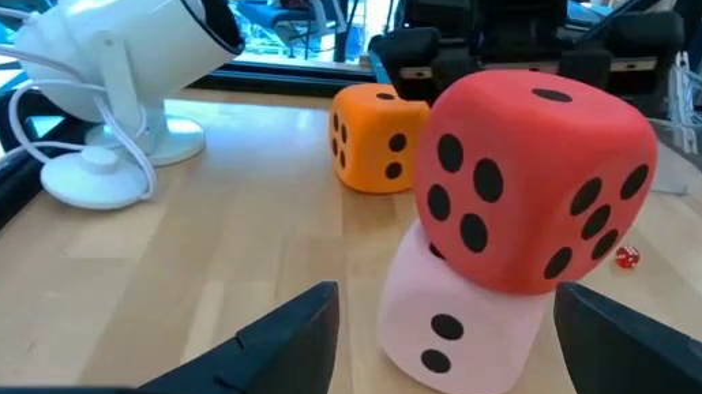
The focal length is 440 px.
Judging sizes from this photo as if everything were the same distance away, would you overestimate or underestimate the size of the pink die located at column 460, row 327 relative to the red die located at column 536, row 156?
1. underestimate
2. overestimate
1

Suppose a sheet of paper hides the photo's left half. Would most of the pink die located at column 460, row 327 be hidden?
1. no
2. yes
1

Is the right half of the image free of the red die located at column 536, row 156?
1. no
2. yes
1

